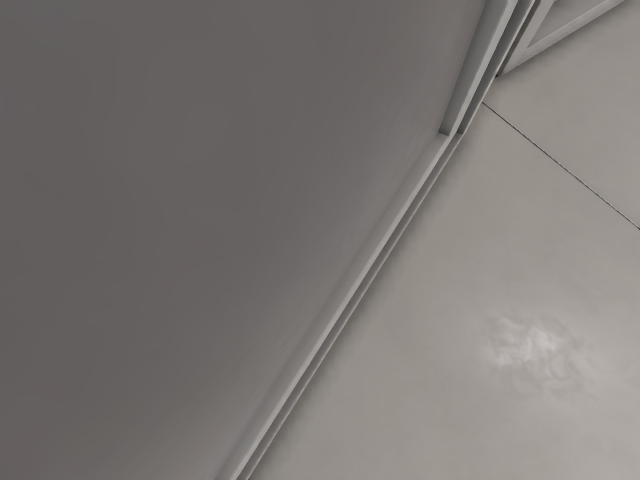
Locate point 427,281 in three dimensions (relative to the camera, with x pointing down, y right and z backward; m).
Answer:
(0.072, 0.185, -0.412)

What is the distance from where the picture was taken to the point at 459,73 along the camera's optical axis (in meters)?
0.276

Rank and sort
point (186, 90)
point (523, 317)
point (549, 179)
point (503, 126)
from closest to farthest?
point (186, 90) → point (523, 317) → point (549, 179) → point (503, 126)

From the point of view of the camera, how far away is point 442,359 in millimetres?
378

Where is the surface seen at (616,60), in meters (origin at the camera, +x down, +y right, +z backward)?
(-0.331, 0.547, -0.441)

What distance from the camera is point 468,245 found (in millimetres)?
413

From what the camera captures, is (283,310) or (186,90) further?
(283,310)

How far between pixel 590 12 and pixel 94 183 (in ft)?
2.569

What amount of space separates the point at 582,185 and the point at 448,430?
0.450 m

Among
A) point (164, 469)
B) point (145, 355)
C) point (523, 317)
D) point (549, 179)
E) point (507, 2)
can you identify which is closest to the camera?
point (145, 355)

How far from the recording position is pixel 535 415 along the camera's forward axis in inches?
13.26

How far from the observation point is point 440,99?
264mm

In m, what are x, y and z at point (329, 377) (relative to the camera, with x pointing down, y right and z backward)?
(0.233, 0.016, -0.406)

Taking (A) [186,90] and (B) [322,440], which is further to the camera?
(B) [322,440]

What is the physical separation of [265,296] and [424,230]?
14.65 inches

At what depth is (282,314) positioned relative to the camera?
7.40 inches

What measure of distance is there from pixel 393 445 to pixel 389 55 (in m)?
0.477

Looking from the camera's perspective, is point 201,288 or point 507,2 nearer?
point 201,288

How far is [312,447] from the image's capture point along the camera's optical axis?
38.5 cm

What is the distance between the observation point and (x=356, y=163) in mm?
154

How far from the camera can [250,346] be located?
0.541 feet

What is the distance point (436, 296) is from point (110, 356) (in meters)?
0.426

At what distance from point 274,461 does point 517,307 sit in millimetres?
462
